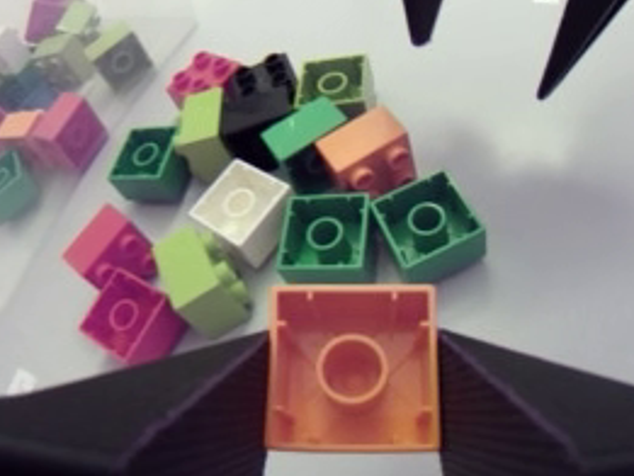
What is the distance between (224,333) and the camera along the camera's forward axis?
0.21 m

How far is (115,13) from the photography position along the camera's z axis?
0.901 feet

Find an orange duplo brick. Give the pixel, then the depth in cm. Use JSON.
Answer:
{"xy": [351, 367], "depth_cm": 9.8}

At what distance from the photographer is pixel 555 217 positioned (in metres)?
0.20

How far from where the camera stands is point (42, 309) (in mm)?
250

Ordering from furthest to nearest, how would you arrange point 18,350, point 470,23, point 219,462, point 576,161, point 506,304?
point 470,23 > point 18,350 > point 576,161 > point 506,304 > point 219,462

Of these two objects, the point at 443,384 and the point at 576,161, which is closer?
the point at 443,384

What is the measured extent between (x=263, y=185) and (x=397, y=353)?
137 millimetres

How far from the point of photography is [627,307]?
0.17 m

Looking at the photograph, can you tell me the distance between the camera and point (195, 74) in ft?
0.91

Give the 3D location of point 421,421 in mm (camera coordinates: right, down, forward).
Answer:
(19, 34, 96)

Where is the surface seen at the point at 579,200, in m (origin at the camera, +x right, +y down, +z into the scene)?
(0.104, -0.014, 0.202)

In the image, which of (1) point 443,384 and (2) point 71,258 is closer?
(1) point 443,384

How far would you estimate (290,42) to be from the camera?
301mm

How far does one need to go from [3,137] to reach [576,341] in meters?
0.26

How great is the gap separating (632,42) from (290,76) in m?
0.18

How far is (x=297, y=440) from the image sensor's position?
0.316 feet
